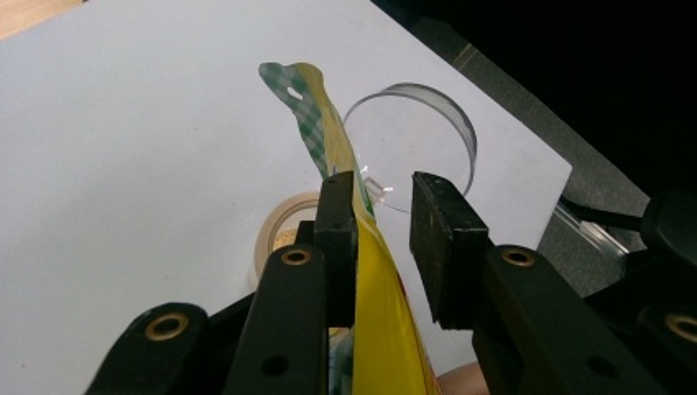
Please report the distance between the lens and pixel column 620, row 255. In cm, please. ~130.0 cm
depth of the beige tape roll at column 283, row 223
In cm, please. ~22.6 cm
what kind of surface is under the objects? they're on a plain white tabletop.
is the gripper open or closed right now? it's open
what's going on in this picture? a black gripper is reaching over a white table, with a yellow and green checked packet between its jaws and a roll of tape and a clear round object nearby.
